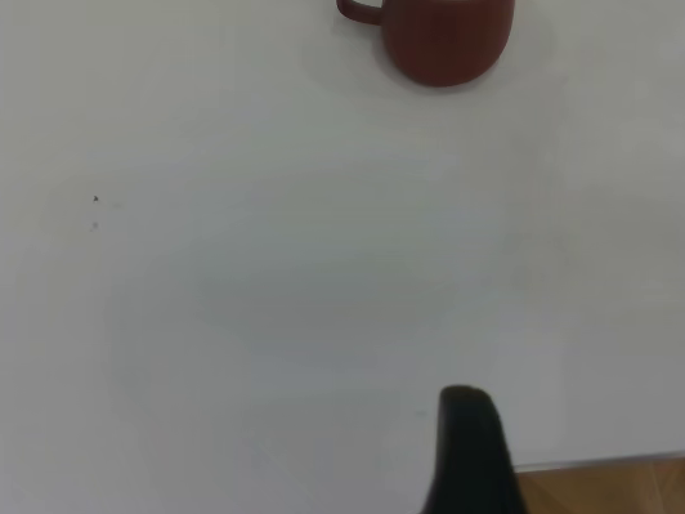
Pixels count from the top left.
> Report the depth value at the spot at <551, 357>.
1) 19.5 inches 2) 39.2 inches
1) 19.5 inches
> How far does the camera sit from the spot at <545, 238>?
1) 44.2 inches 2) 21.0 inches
2) 21.0 inches
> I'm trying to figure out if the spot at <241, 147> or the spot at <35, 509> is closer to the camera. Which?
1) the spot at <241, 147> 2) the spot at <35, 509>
2) the spot at <35, 509>
